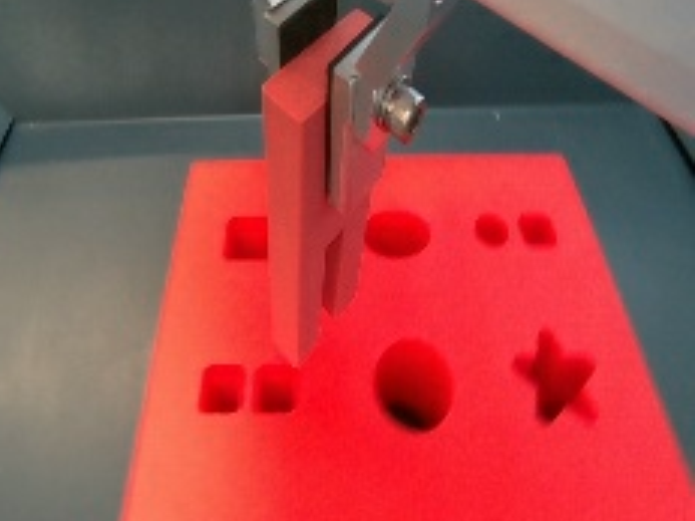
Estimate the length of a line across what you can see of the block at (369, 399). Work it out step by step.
Actual span ~ 22.9 cm
Edges: (145, 399), (657, 399)
Span in the image = 657 - 145 = 512 px
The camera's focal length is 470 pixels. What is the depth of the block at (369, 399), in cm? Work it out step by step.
Depth = focal length * actual span / span in the image = 470 * 22.9 / 512 = 21.0 cm
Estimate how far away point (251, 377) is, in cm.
21.8
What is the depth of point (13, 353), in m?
0.29
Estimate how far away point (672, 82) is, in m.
0.06
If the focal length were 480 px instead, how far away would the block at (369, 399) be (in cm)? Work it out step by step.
Depth = focal length * actual span / span in the image = 480 * 22.9 / 512 = 21.5 cm
